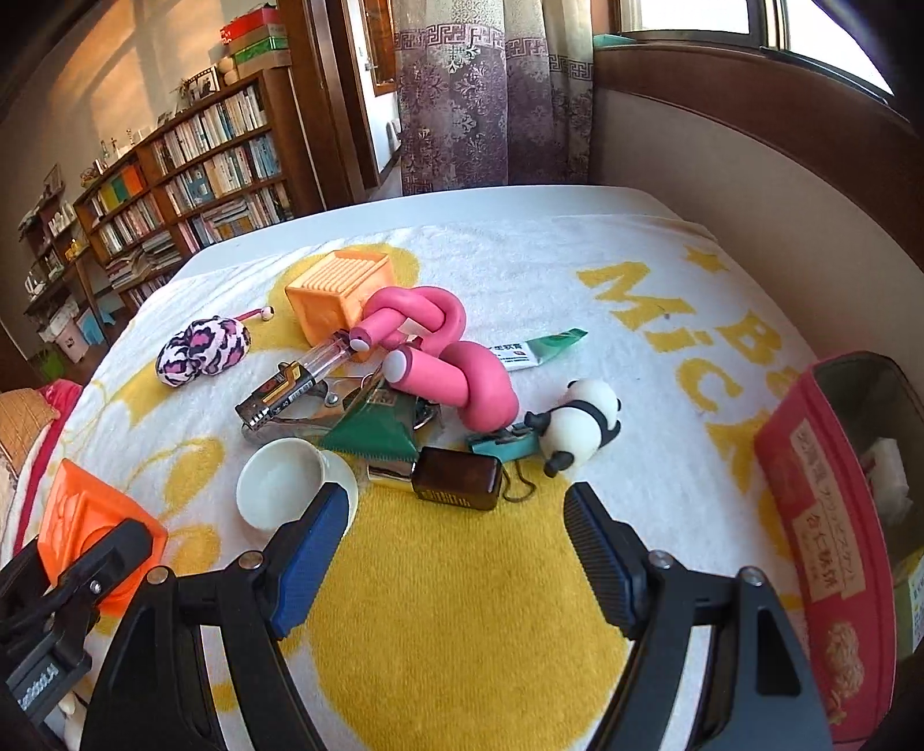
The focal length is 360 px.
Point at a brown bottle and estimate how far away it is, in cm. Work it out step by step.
Pixel: (455, 479)
Endpoints: (430, 500), (439, 448)
Apparent size = √((439 - 430)² + (500 - 448)²) = 53 px
Physical size ≈ 2.3 cm
Depth = focal length · physical size / apparent size = 360 · 2.3 / 53 = 15.6 cm
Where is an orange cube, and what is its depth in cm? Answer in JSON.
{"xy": [338, 294], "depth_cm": 18.7}
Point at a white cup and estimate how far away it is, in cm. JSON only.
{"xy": [282, 482], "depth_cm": 16.9}
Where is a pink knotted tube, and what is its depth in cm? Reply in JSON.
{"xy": [485, 384], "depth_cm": 13.1}
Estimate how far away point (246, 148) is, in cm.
106.8
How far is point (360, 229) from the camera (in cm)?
38.2
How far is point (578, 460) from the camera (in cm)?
14.7
